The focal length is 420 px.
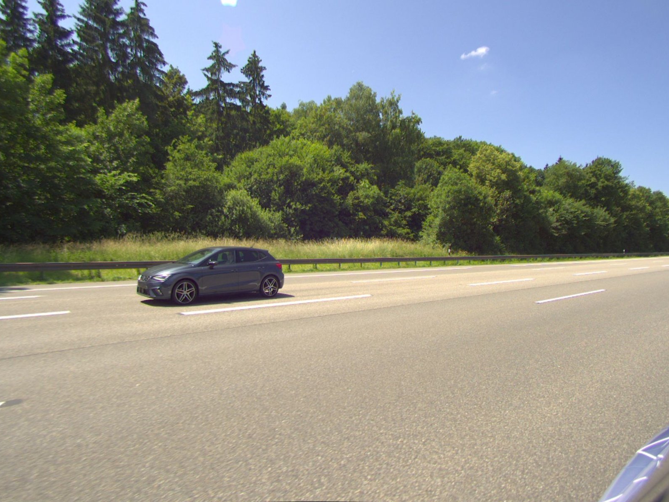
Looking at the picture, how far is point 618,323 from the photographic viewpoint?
334 inches

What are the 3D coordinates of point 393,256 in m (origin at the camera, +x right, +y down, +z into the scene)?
(4.90, 0.47, 35.10)

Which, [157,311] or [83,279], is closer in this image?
[157,311]

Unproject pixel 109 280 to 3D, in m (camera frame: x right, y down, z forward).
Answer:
(-9.20, 1.15, 16.60)

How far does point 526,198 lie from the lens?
181 feet

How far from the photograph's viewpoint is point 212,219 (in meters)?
34.3

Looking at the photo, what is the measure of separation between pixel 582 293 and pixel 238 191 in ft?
90.4

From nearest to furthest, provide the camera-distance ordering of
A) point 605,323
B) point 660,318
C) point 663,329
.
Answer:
point 663,329 → point 605,323 → point 660,318

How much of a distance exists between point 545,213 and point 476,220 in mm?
13106

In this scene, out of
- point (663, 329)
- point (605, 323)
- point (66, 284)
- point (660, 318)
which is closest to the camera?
point (663, 329)

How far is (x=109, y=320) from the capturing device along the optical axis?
26.1 ft

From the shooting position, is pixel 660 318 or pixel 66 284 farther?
pixel 66 284

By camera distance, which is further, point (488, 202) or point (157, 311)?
point (488, 202)

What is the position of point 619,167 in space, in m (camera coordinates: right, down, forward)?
(53.97, -15.19, 81.05)

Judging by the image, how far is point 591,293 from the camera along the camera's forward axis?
14048 mm

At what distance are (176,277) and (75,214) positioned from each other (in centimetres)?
2194

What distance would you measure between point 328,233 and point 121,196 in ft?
64.1

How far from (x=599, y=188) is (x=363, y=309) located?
82787mm

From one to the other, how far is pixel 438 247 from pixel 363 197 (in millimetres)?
10452

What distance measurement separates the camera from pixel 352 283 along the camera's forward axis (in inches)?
649

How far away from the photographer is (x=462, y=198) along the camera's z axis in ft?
155

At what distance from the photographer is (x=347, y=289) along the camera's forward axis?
1421 cm

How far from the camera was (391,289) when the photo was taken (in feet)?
47.4
